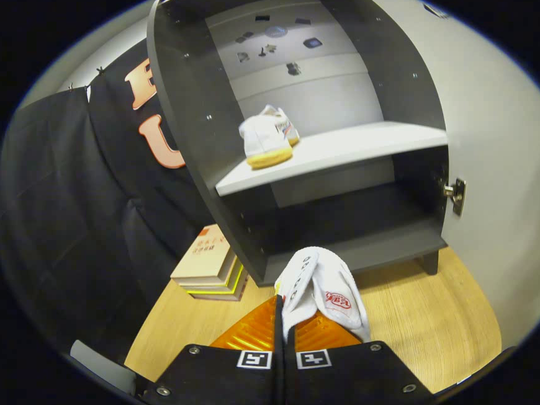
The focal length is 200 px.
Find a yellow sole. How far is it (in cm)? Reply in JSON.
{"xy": [270, 158], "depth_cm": 24.3}
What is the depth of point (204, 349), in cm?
6.5
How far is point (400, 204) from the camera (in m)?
0.389
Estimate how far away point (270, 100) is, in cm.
42.6
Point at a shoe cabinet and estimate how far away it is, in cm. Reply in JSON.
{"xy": [188, 106], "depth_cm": 22.7}
